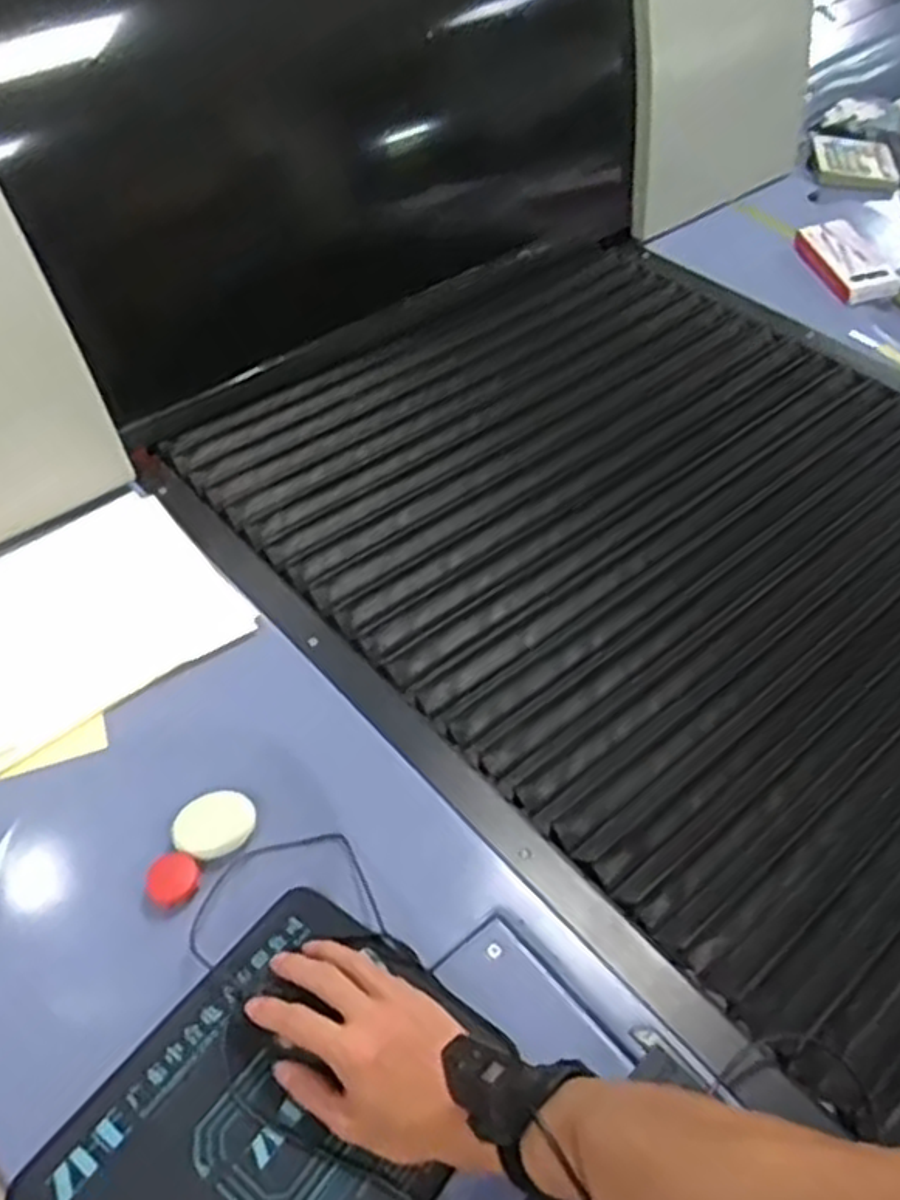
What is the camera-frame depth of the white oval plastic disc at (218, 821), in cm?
73.7
